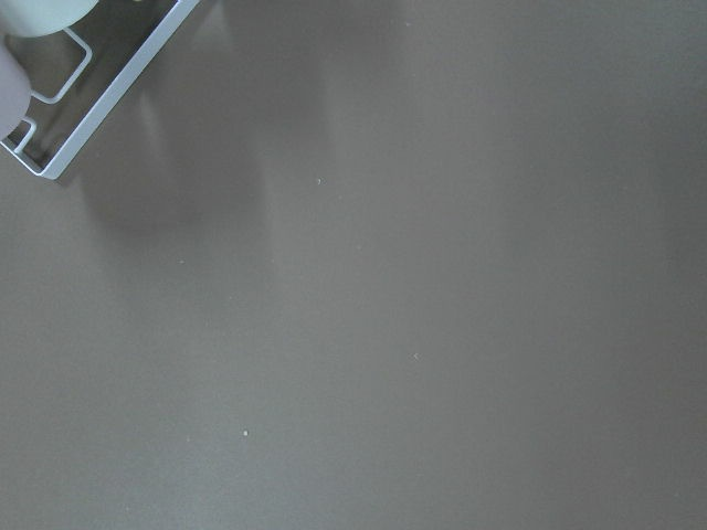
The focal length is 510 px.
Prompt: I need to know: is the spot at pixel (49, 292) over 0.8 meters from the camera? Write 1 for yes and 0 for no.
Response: 0

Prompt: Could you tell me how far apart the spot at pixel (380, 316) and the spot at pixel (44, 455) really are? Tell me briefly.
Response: About 0.244 meters, straight-line.

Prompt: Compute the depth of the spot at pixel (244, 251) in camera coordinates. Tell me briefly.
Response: Close to 0.327 meters.

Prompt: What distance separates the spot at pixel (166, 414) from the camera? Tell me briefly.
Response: Approximately 0.332 meters.

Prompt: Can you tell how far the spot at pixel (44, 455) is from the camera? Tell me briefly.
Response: Somewhere near 0.342 meters.

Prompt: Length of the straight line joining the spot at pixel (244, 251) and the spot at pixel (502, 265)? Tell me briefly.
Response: Looks like 0.159 meters.

